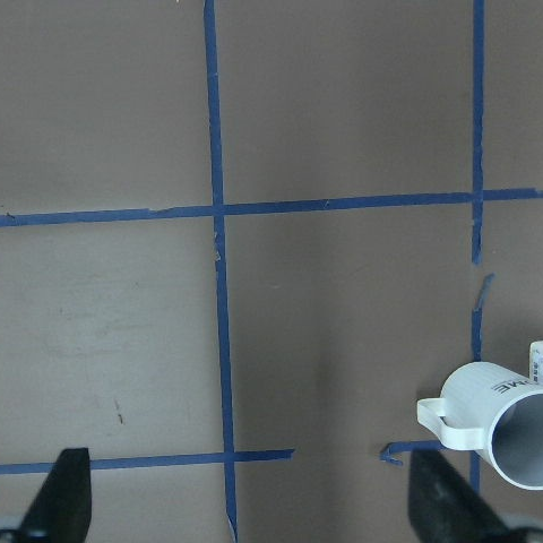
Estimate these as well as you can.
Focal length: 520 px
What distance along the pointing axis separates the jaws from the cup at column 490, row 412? The cup at column 490, row 412 lies ahead of the gripper tips, along the gripper axis, by 24.9 centimeters.
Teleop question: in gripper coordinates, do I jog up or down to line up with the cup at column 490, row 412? To aim directly at the cup at column 490, row 412, the end effector must shift, in its own frame, down.
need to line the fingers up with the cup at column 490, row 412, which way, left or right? For alignment with the cup at column 490, row 412, the direction of travel is right.
